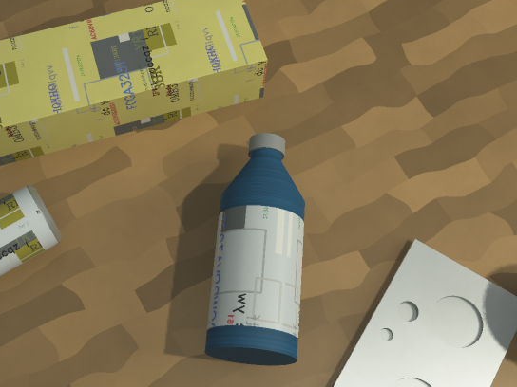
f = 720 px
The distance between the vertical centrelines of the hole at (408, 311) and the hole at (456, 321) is 3.8 cm.
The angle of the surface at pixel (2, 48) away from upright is 90°.
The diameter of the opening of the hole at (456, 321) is 4.1 cm.
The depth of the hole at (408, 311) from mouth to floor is 0.6 cm.
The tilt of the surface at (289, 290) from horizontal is 45°.
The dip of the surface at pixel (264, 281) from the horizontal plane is 8°.
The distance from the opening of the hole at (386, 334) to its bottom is 0.4 cm.
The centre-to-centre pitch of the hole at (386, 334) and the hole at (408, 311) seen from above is 2.6 cm.
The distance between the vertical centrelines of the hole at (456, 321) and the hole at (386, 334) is 5.7 cm.
